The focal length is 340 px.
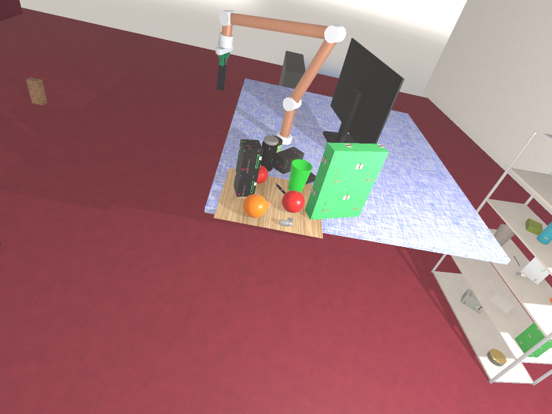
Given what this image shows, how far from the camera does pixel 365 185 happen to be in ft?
3.916

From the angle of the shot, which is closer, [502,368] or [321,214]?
[321,214]

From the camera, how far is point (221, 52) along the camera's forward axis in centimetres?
158.4

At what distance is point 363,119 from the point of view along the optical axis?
156.2 cm

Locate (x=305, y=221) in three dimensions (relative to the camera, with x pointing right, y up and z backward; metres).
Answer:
(0.105, -0.051, -1.211)

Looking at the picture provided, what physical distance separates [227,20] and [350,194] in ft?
3.209

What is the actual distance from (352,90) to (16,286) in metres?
1.863

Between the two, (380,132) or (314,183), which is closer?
(314,183)

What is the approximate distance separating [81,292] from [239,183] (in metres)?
1.069

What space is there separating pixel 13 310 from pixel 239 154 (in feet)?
4.208

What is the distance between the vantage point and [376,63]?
4.839 ft

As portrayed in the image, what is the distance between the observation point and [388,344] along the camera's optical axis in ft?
5.851

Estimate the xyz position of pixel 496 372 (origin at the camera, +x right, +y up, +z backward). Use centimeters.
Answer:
(115.7, -86.7, -177.5)

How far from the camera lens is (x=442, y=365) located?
1.753 m

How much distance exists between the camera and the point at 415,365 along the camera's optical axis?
172.1 cm

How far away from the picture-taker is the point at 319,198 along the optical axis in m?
1.162

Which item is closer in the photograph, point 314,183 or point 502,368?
point 314,183
